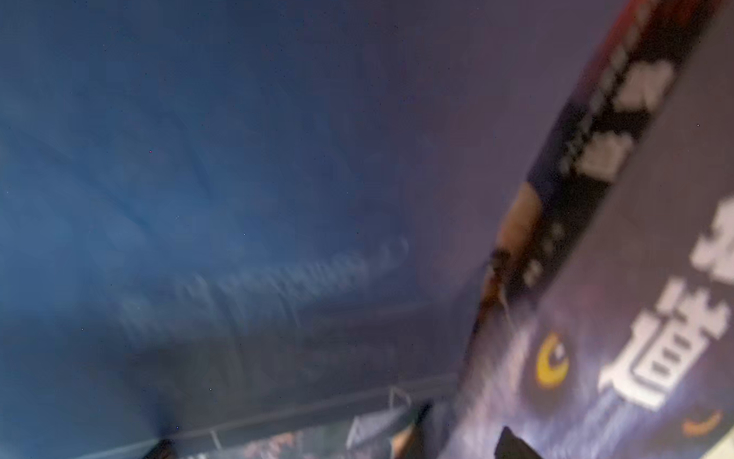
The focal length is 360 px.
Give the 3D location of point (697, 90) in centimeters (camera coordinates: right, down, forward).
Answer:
(8.3, -3.2, 10.1)

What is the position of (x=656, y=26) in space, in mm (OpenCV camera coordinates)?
(74, -49, 104)

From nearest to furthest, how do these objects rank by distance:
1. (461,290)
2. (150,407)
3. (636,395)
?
1. (150,407)
2. (461,290)
3. (636,395)

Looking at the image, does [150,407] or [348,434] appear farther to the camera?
[348,434]

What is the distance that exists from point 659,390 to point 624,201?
0.088m

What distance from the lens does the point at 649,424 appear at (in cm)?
15.2

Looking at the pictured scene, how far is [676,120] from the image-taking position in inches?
4.03

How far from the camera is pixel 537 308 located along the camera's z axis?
0.107 metres

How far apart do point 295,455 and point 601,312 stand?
105 millimetres

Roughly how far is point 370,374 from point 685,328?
0.385 ft

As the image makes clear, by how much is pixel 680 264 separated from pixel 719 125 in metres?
0.040

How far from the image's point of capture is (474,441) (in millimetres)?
114

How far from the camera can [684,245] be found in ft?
0.396

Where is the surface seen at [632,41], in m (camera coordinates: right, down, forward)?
(0.071, -0.047, 0.107)

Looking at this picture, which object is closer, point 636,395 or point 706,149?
point 706,149

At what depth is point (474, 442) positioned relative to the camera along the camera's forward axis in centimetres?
11.4

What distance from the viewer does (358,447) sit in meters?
0.116

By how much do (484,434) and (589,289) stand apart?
5.3 centimetres

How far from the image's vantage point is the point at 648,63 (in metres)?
0.104

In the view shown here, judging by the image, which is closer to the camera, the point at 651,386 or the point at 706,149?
the point at 706,149

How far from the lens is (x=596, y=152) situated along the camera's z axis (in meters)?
0.106

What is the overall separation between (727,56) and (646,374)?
0.098 meters

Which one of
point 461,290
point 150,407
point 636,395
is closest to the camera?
point 150,407
